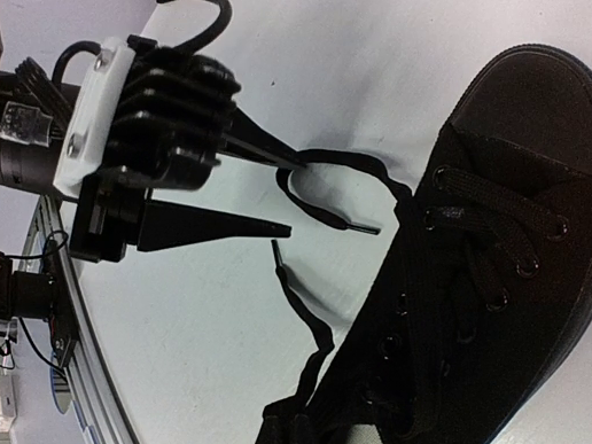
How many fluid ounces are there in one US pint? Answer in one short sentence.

There are 16 US fluid ounces in one US pint.

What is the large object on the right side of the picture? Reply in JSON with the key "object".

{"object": "shoe"}

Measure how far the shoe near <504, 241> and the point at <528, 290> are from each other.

2.0cm

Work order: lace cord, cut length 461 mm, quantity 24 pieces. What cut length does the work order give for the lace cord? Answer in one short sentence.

The cut length is 461 mm.

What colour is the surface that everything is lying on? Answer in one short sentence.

The surface is white.

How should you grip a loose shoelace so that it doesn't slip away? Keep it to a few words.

Pinch it firmly near the tip.

